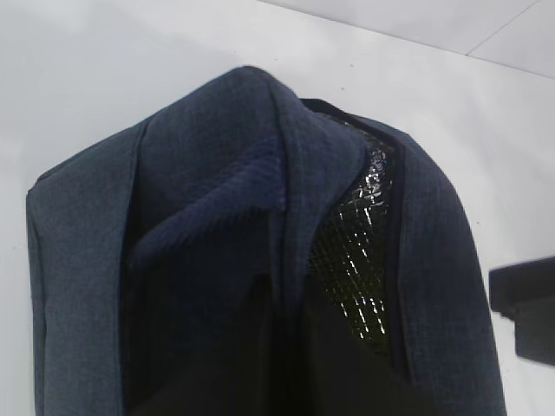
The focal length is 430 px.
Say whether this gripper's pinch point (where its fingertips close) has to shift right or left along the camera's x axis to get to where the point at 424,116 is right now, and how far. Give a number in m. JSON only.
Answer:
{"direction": "right", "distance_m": 0.172}

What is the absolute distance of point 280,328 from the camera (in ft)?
0.307

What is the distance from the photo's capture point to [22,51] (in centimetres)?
31.8

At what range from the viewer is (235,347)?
0.266ft

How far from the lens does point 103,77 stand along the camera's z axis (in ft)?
1.122

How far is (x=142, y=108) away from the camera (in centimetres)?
34.8

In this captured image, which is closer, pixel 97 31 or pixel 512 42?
pixel 97 31

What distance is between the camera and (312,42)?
1.510ft

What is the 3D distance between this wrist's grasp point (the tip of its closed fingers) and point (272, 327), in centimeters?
3.1

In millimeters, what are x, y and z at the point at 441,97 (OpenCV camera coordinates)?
(204, -120, 533)

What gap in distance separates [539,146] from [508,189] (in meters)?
0.112

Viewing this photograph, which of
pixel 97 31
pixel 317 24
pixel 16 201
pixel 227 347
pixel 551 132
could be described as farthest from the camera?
pixel 551 132

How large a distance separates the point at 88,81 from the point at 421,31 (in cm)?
40.7

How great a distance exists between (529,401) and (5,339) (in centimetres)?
44.9

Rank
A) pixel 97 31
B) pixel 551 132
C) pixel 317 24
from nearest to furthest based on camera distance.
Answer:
pixel 97 31, pixel 317 24, pixel 551 132

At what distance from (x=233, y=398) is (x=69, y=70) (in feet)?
1.086

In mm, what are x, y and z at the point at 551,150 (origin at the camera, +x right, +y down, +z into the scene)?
(380, -60, 598)

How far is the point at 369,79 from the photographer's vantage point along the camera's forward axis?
482mm

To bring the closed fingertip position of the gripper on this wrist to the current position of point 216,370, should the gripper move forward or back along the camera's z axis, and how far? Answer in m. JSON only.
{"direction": "back", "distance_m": 0.047}

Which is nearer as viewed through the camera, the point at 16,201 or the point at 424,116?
the point at 16,201

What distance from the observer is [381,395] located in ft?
0.216

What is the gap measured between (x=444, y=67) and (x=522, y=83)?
0.153m

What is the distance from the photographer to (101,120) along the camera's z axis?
0.329m

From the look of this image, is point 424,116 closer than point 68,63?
No

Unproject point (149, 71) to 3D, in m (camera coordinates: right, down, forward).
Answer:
(-0.108, -0.104, 0.364)

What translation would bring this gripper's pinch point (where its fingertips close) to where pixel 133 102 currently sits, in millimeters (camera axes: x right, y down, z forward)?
(-119, -106, 227)

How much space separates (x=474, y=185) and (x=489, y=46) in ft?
0.692
